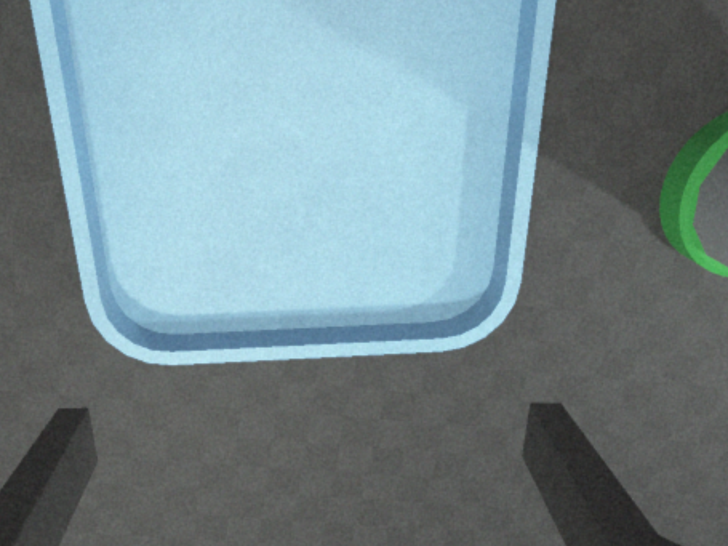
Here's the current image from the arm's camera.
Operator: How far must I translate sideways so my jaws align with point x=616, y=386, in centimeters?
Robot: 18.9 cm to the right
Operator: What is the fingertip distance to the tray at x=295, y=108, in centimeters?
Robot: 19.0 cm
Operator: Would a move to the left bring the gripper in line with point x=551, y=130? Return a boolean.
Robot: False
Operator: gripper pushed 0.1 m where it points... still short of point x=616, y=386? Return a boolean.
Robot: True
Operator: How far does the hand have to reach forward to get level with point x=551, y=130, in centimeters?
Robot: 19.4 cm
